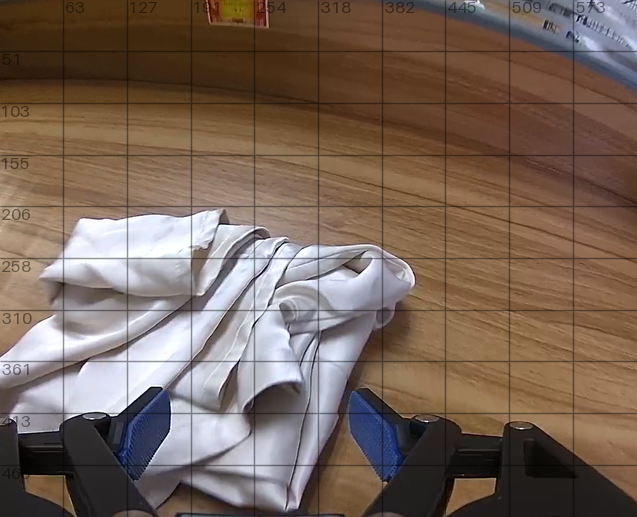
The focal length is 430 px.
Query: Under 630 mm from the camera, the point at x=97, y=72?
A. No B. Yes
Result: B
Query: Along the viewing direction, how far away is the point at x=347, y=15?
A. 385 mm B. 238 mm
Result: A
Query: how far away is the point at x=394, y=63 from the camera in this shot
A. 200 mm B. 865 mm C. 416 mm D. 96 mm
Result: C
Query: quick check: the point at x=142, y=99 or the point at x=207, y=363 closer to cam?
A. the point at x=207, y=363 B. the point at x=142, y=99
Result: A
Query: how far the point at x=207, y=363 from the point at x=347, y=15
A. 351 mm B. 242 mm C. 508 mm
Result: A
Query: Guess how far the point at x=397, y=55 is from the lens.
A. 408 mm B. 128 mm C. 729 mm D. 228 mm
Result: A
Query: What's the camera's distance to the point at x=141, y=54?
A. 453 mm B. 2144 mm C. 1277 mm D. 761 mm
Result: A
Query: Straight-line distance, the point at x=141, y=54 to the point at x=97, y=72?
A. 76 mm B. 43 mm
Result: A
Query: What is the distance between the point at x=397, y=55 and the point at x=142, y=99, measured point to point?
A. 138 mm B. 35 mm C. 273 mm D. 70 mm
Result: C
